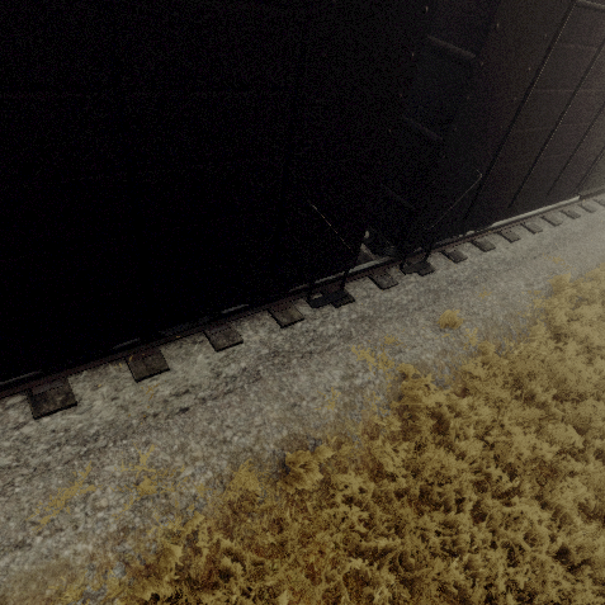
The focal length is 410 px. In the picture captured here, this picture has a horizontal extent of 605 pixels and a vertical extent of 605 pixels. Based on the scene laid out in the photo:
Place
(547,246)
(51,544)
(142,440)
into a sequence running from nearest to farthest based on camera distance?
(51,544) < (142,440) < (547,246)

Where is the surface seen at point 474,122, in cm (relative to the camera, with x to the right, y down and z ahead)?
(210, -215, 493)

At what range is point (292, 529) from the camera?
4155 millimetres

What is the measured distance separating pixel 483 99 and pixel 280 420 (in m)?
4.51

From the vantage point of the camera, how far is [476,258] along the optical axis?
8.39 meters

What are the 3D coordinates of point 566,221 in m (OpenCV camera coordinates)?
(7.02, -2.12, 10.54)

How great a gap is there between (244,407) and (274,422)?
43cm

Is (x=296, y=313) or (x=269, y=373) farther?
(x=296, y=313)

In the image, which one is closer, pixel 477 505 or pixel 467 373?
pixel 477 505

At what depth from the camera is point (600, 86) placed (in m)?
6.19

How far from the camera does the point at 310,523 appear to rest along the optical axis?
4599 mm

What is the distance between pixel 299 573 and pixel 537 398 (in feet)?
15.1

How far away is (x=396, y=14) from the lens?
11.1 ft

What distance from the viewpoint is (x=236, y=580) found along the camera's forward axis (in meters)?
3.98

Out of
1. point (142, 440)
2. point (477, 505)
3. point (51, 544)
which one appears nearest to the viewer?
point (51, 544)

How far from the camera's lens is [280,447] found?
15.9ft

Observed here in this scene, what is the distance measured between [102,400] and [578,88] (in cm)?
756

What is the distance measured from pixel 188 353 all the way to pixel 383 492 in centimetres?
306

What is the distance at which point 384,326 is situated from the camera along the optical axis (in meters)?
6.60

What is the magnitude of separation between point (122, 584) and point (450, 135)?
5861 mm

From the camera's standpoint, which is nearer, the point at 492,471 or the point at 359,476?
the point at 359,476

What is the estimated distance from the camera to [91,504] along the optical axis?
13.1 ft

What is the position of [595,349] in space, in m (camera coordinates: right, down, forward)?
(5.50, 0.90, 7.28)
